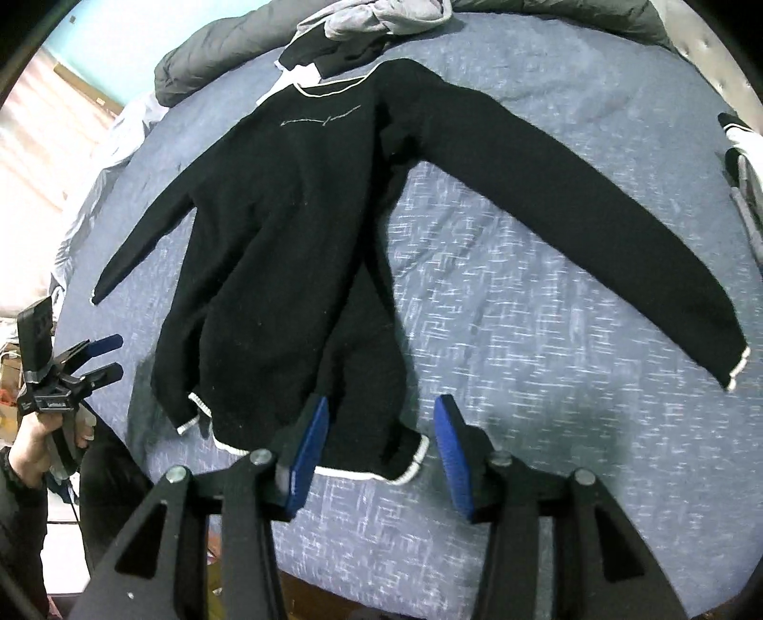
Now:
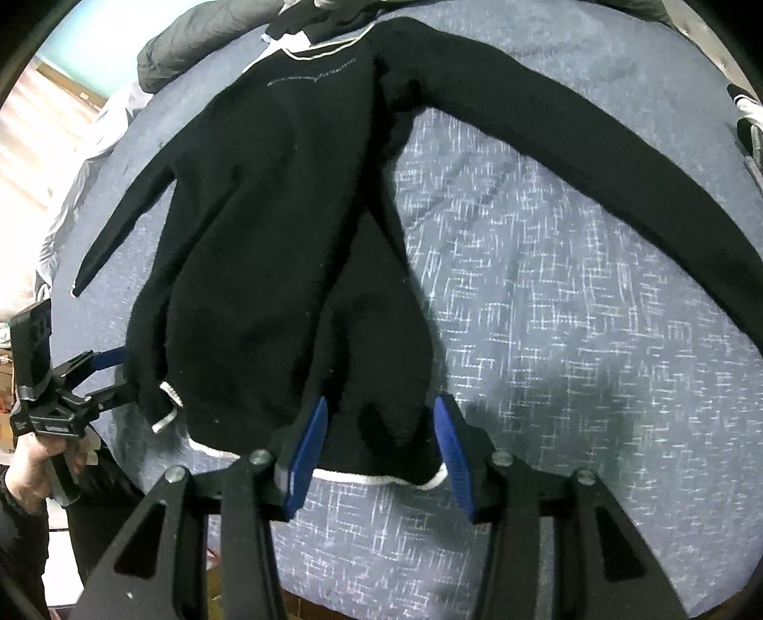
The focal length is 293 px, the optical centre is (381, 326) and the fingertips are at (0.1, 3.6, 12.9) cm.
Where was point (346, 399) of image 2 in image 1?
[342, 414]
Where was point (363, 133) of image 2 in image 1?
[363, 183]
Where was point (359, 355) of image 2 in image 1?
[351, 382]
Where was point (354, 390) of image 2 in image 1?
[348, 407]
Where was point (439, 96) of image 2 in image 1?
[432, 149]
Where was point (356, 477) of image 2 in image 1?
[346, 473]
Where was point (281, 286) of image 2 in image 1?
[293, 325]
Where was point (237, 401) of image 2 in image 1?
[256, 412]
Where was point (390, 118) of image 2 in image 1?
[387, 171]
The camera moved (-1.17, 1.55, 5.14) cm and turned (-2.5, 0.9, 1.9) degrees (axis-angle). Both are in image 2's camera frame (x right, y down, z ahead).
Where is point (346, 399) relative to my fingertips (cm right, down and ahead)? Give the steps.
Match in image 1: (342, 414)
Lens distortion: small
Without the rotation = (342, 414) rotated by (2.5, -0.9, -1.9) degrees = (341, 402)
Disparity in x = 341 - 346 = -5 px, too small to triangulate
Estimated depth ≈ 15.4 cm
Right of the camera = (x - centre x) * depth / focal length = (346 - 381) * 15.4 / 293 = -1.8 cm
Down from the camera = (y - centre y) * depth / focal length = (399 - 326) * 15.4 / 293 = 3.8 cm
From the fingertips = (right, down, depth) - fingertips = (-1.8, 3.8, 15.4) - (0.1, 3.6, 12.9) = (-1.9, 0.2, 2.5) cm
If I closed now, would that point be between the fingertips? no
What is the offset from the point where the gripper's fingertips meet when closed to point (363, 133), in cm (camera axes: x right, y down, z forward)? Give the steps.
Match in image 1: (363, 183)
Lens distortion: too large to triangulate
Estimated depth ≈ 18.4 cm
Right of the camera ≈ -1.3 cm
Down from the camera ≈ -14.4 cm
From the fingertips = (right, down, depth) - fingertips = (-1.3, -14.4, 18.4) - (0.1, 3.6, 12.9) = (-1.4, -18.0, 5.5) cm
If I closed now, would that point be between the fingertips? no
